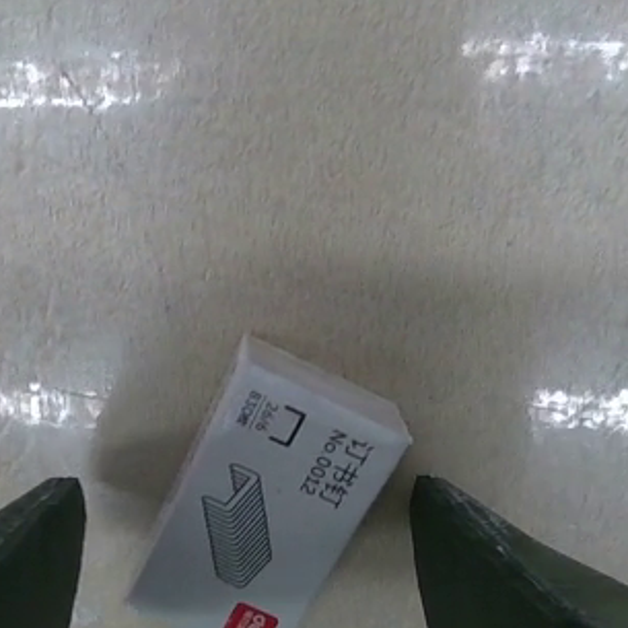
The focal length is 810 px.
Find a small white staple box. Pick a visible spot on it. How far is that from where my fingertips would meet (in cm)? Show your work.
Where the fingertips would meet: pixel (245, 497), depth ≈ 14.9 cm
Small white staple box: pixel (293, 454), depth ≈ 13.6 cm
Forward = object depth - fingertip depth = 13.6 - 14.9 = -1.3 cm
Right of the fingertips ≈ 0.8 cm
Down from the fingertips ≈ -0.9 cm
Total distance = √(forward² + right² + down²) = √((-1.3)² + 0.8² + (-0.9)²) = 1.8 cm
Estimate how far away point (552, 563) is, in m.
0.101
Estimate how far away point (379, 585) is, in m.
0.160
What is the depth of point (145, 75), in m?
0.132
